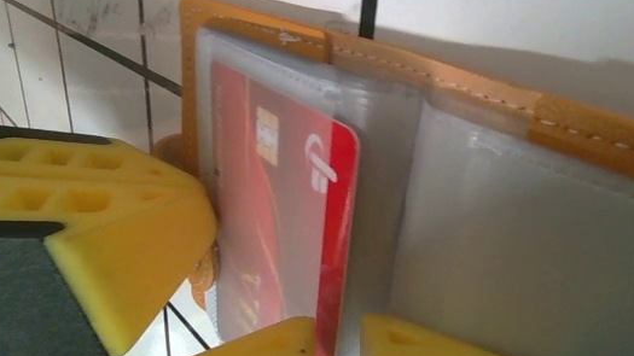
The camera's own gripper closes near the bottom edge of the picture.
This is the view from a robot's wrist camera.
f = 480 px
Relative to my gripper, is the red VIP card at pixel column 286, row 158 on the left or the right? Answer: left
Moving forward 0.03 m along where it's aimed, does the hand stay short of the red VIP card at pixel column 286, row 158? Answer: no
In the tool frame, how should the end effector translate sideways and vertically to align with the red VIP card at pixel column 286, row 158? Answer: 0.010 m left, then 0.032 m up
